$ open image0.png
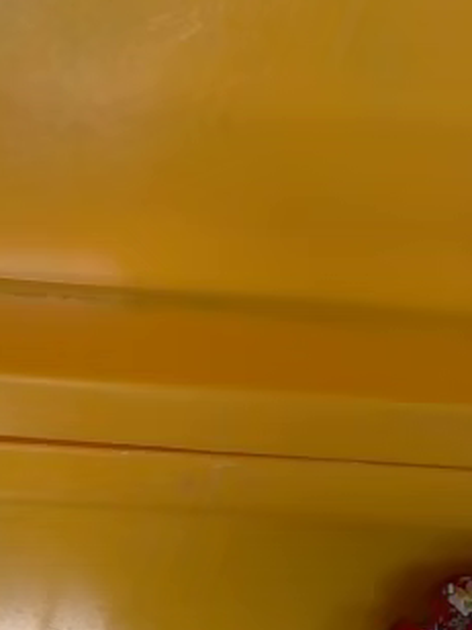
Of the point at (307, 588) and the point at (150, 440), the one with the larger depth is the point at (307, 588).
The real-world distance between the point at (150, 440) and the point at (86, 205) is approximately eight centimetres.
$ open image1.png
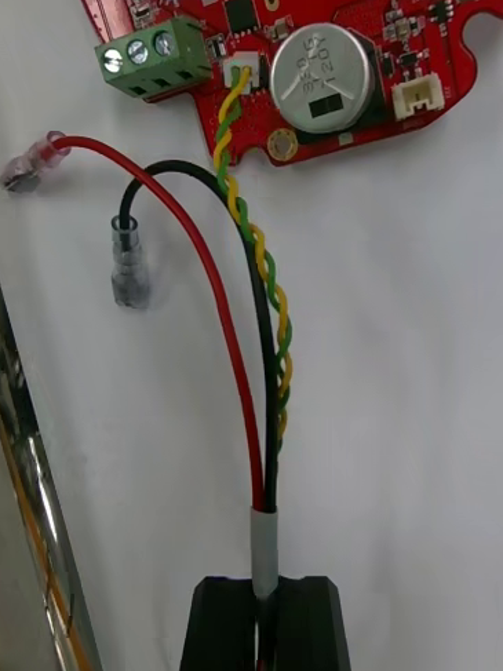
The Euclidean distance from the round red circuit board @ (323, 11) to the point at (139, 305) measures seven centimetres.
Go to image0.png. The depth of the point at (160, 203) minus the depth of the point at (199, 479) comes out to five centimetres.
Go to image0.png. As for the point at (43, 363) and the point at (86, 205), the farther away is the point at (86, 205).
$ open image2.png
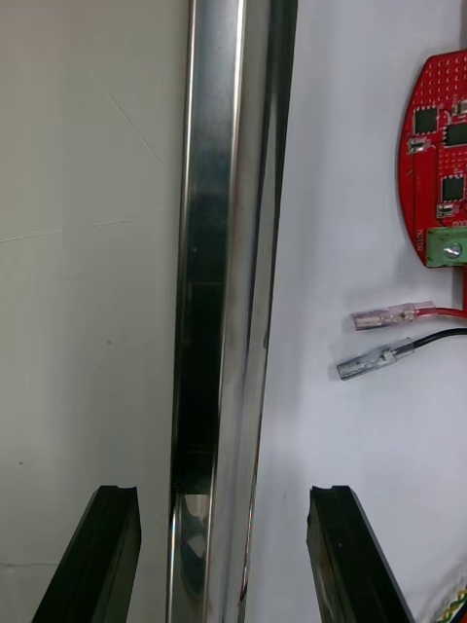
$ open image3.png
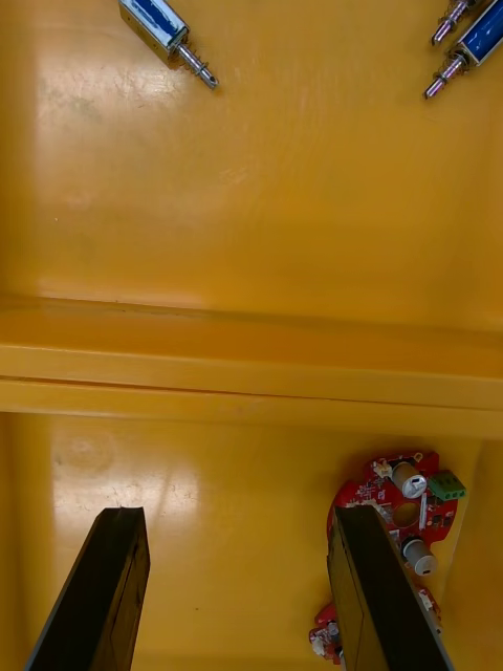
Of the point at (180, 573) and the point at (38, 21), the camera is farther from the point at (180, 573).
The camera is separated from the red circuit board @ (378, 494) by twenty-five centimetres.
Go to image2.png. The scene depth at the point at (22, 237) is twelve centimetres.
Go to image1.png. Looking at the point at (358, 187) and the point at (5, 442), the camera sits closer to the point at (358, 187).
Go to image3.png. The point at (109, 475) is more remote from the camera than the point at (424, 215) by four centimetres.
